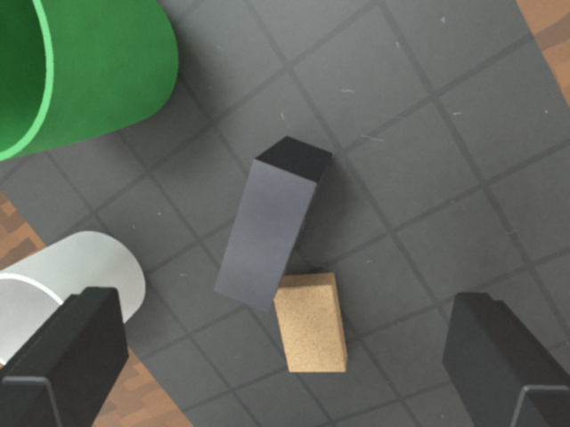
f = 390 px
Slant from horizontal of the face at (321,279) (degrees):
90
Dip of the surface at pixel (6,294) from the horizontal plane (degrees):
89
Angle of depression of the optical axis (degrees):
67
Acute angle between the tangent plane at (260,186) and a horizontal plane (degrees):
0
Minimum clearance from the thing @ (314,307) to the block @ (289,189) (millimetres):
13
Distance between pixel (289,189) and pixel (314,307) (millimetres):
90
